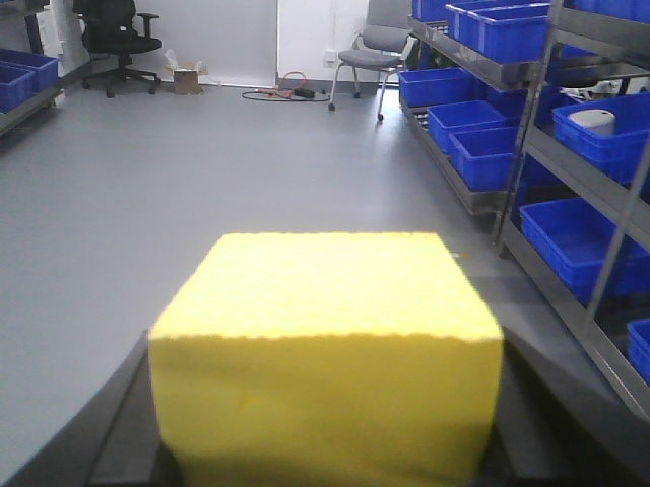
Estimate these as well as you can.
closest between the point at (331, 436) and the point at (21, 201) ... The point at (331, 436)
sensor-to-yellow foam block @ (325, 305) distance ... 81 millimetres
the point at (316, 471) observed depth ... 83 millimetres
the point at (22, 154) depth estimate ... 2841 millimetres
